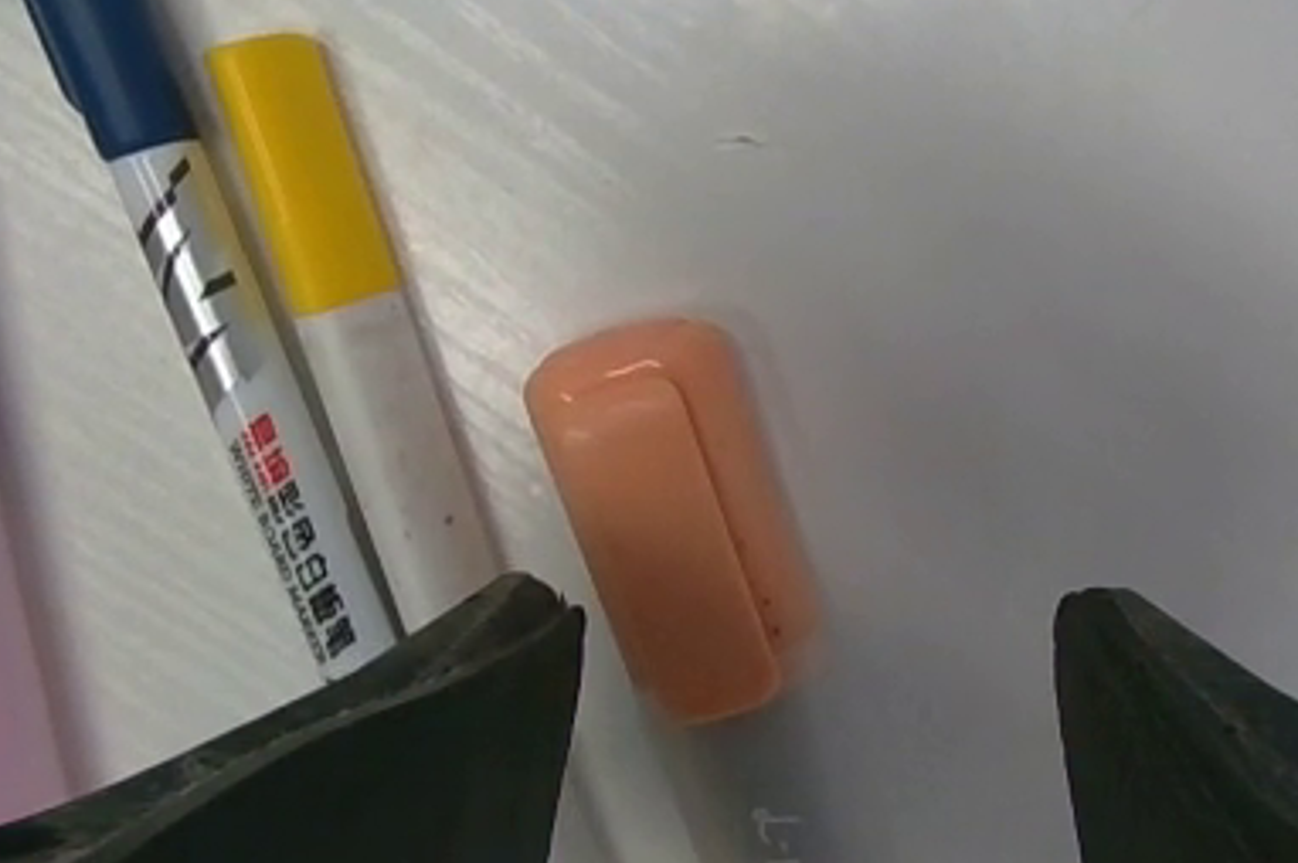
Operator: What's the overall length of the yellow pen cap at column 310, row 191?
Robot: Roughly 3.0 cm
Operator: Width across the yellow pen cap at column 310, row 191, please.
Robot: Roughly 1.2 cm
Operator: If I'm looking through this camera, how far away is the yellow pen cap at column 310, row 191?
Robot: Roughly 14.7 cm
